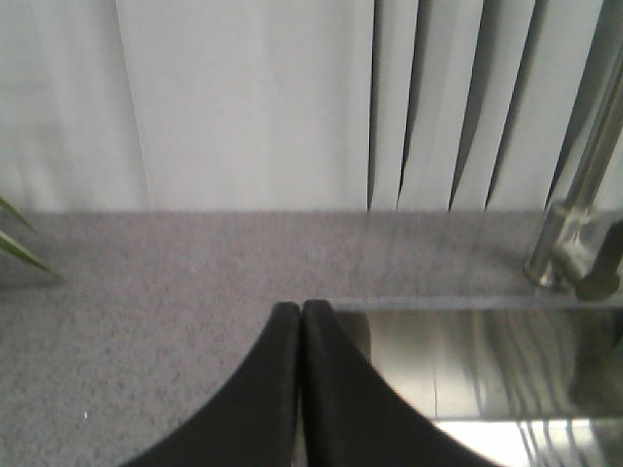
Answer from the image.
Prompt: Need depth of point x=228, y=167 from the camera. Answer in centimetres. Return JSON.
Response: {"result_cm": 59.6}

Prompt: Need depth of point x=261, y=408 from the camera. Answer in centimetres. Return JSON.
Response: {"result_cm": 7.3}

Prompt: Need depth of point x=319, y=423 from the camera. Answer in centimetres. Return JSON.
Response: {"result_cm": 7.3}

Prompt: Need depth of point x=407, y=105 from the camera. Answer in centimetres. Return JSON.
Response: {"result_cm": 56.1}

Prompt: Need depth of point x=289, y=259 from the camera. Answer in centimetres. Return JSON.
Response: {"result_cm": 54.3}

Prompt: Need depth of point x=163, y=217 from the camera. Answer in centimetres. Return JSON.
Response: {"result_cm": 60.6}

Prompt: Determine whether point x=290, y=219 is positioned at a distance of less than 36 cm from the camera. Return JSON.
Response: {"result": false}

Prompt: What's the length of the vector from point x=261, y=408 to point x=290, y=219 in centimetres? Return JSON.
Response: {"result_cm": 53.9}

